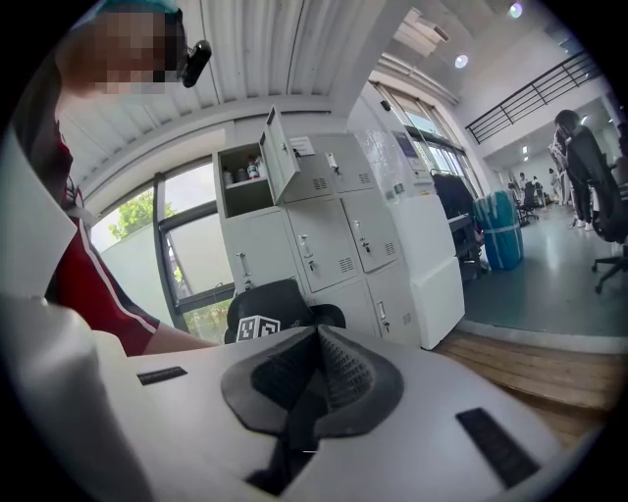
Quick one: depth of the point at (x=386, y=266)? (in mm) Reply in plain English.
=> Depth: 795 millimetres.
what is distance of the point at (x=311, y=223) to the camera
(in mm) Reply in plain English.
=> I'd say 723 millimetres.
Guess how far the point at (x=391, y=337) is from the lens. (in mm) Reply in plain English.
=> I'd say 760 millimetres.
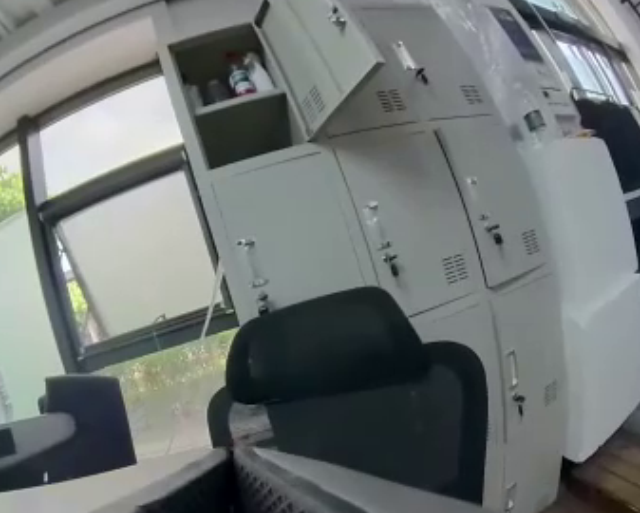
Quick one: depth of the point at (x=272, y=320)? (in mm) Reply in plain English.
=> Depth: 551 millimetres.
what is distance of the point at (x=46, y=124) to the camera
(in mm) Reply in plain English.
=> I'd say 1220 millimetres.
Guess how far the point at (x=245, y=147) is from the lens. (in mm) Reply in plain English.
=> I'd say 878 millimetres.
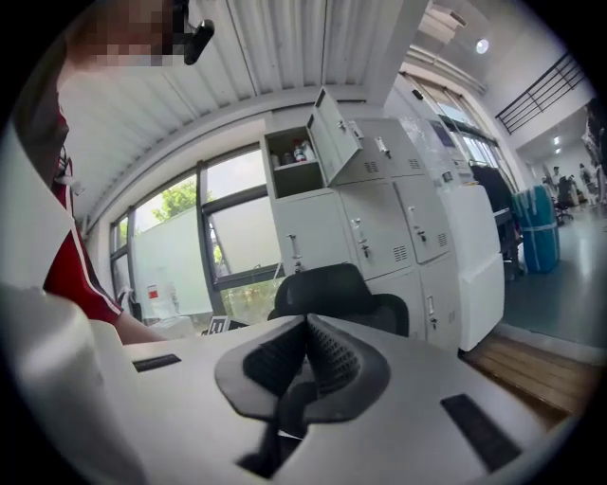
Quick one: depth of the point at (x=185, y=316)? (in mm) Reply in plain English.
=> Depth: 1004 millimetres.
what is distance of the point at (x=206, y=181) to the camera
(in mm) Reply in plain English.
=> I'd say 1500 millimetres.
Guess how far the point at (x=377, y=192) is from the lens. (in mm) Reply in plain English.
=> I'd say 632 millimetres.
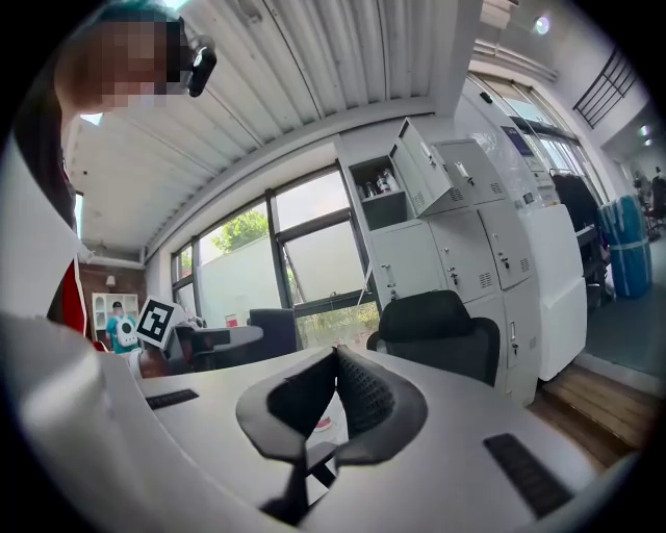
Quick one: depth of the point at (x=469, y=199)? (in mm) Reply in plain English.
=> Depth: 640 millimetres.
what is distance of the point at (x=419, y=276) to the camera
(in mm) Reply in plain English.
=> I'd say 681 millimetres.
Guess how far the point at (x=379, y=223) is from the lens. (in mm) Reply in plain English.
=> I'd say 952 millimetres.
